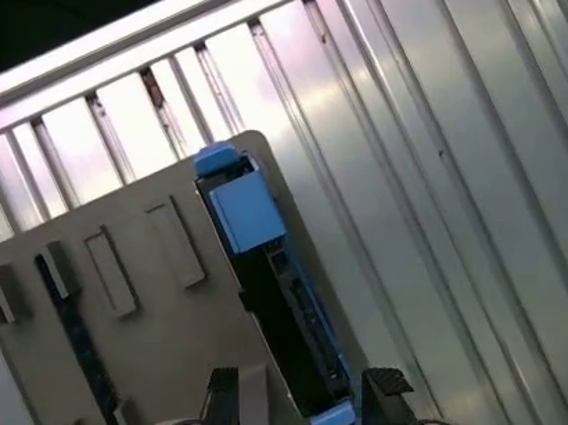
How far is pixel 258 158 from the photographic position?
35.2 centimetres

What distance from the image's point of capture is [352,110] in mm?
368

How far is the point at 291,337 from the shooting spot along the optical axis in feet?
0.697

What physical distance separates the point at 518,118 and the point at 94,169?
0.942ft

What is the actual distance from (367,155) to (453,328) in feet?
0.423

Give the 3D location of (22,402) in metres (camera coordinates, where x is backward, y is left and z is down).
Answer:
(-0.363, 0.173, 0.125)

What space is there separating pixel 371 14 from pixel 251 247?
229mm

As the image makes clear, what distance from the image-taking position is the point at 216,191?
205 mm

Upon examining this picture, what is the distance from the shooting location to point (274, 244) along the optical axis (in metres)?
0.211

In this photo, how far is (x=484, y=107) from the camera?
37.3 cm

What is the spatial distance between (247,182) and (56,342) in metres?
0.221

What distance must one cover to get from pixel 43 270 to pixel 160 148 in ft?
0.345

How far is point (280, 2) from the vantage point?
14.31 inches

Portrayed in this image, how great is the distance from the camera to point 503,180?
0.373 metres

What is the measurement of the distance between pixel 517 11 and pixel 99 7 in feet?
3.373

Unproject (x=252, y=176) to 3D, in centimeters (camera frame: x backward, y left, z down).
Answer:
(-20.6, 1.2, -1.4)

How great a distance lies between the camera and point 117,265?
1.136 ft

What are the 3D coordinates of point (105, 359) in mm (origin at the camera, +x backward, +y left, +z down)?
(-355, 114, 94)
